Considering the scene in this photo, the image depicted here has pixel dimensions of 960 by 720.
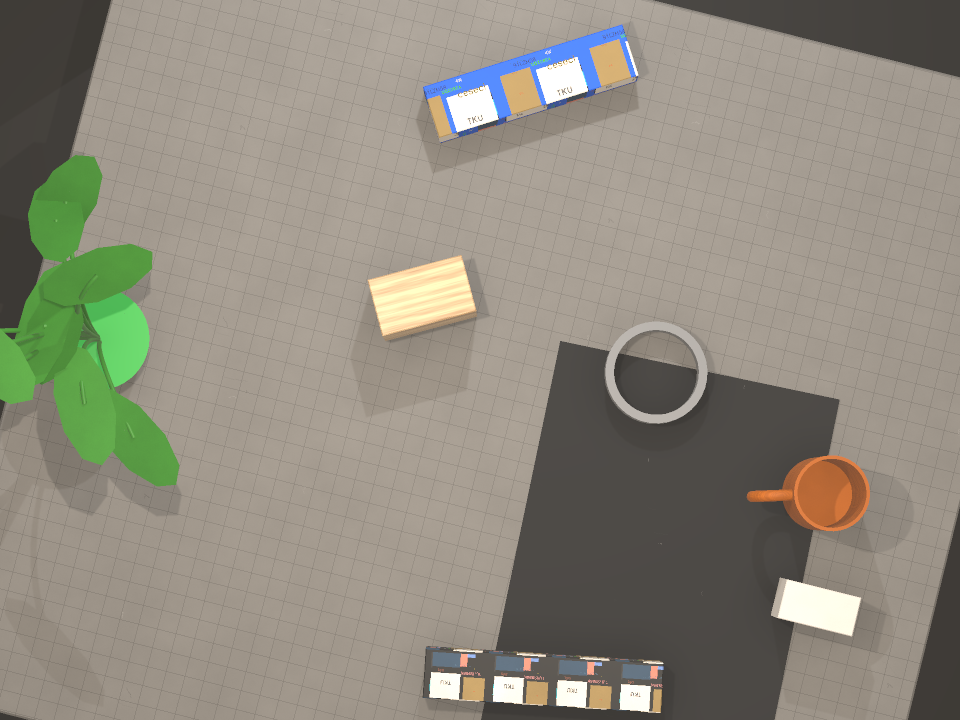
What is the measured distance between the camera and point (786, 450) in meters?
2.447

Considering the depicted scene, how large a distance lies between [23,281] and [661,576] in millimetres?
1019

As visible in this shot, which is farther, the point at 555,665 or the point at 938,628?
the point at 938,628

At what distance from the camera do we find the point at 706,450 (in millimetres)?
2447

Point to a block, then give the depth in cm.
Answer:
[422, 298], 238.6 cm

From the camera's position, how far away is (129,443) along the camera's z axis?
2301mm

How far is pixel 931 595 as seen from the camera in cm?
244.1

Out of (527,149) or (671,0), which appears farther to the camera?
(671,0)

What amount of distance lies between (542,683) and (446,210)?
435 millimetres

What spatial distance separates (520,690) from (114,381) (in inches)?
17.69

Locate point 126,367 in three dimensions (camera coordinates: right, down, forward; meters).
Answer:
(-0.309, 0.007, 2.374)

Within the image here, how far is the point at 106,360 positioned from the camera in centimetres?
237.4

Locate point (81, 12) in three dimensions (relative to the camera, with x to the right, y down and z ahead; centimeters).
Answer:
(-46.3, -40.4, 315.1)

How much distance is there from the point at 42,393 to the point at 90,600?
19.2 cm

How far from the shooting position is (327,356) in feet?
8.054

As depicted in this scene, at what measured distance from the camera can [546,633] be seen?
8.002 feet

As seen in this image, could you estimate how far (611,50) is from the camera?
2.429 metres
